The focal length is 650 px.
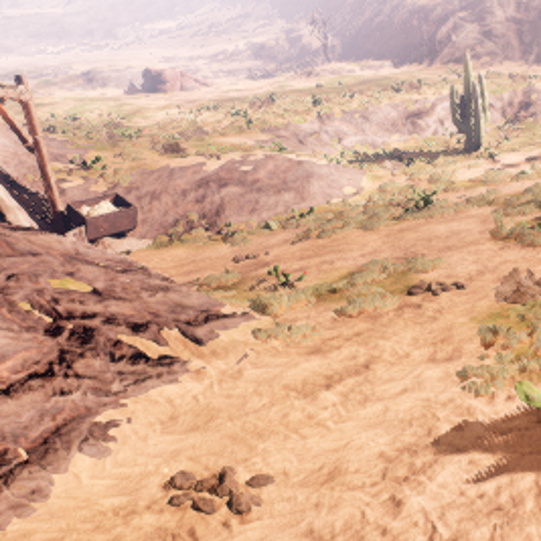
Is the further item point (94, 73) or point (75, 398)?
point (94, 73)

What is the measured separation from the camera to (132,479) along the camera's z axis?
5.36 metres

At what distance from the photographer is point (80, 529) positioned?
4.71m

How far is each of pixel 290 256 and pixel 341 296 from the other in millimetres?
4178

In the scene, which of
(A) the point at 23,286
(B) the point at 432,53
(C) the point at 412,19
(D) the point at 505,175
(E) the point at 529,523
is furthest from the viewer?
(C) the point at 412,19

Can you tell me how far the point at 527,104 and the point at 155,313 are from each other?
31148 millimetres

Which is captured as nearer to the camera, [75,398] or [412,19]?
[75,398]

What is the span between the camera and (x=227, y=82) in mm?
66085

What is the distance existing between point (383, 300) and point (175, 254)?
918 cm

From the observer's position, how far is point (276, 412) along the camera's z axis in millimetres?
6136

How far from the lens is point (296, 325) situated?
8580 millimetres

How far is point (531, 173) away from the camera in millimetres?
17570

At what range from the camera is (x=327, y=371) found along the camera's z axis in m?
6.87

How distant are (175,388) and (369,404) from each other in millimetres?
1996

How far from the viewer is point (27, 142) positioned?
56.1 ft

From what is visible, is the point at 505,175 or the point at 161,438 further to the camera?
the point at 505,175

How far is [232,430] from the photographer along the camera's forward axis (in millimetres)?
5913

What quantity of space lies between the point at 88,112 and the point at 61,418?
45.8 m

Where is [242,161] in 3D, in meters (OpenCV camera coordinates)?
(-0.85, -3.60, 20.92)

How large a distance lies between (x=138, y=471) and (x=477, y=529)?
9.03 feet

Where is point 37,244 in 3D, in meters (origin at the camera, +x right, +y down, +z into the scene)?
(-2.85, -0.37, 8.39)

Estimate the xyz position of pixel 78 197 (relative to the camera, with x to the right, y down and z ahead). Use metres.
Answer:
(-5.51, -2.20, 19.40)

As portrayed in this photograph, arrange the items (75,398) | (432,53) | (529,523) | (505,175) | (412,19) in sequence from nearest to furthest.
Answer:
(529,523)
(75,398)
(505,175)
(432,53)
(412,19)
